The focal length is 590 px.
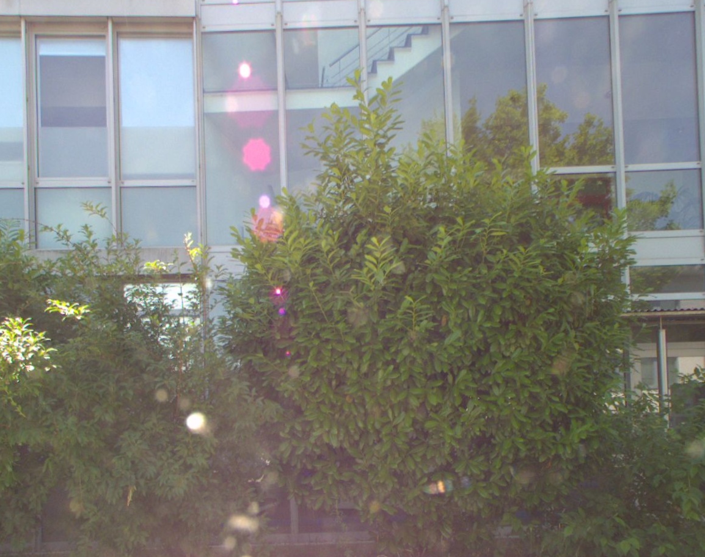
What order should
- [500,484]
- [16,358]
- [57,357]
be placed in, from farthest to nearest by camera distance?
[500,484] > [57,357] > [16,358]

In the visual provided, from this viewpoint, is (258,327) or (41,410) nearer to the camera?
(41,410)

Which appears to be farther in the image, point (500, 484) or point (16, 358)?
point (500, 484)

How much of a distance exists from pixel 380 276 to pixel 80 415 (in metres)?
2.25

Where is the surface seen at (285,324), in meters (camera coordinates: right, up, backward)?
(-0.53, -0.34, -4.56)

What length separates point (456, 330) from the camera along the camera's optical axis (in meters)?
4.28

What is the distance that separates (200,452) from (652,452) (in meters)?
3.34

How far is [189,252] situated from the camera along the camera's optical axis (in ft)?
13.2

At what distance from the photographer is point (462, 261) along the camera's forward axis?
4505 millimetres

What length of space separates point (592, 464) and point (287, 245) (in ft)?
10.6

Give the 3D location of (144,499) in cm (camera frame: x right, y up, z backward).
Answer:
(-161, -166, -421)

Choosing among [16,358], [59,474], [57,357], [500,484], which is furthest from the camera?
[500,484]

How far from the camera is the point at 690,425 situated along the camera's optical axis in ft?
16.4

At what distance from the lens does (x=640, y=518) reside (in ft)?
15.7

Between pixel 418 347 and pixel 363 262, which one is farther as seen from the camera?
pixel 363 262

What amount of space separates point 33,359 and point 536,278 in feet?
11.6

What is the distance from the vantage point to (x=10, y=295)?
182 inches

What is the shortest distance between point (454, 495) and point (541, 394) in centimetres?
99

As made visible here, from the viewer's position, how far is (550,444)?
4336 millimetres

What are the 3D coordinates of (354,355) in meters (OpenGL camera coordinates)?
(0.00, -0.54, -4.23)

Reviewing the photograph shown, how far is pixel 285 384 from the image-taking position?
14.3 ft

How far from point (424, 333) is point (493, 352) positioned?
1.69 feet

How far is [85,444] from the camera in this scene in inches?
148
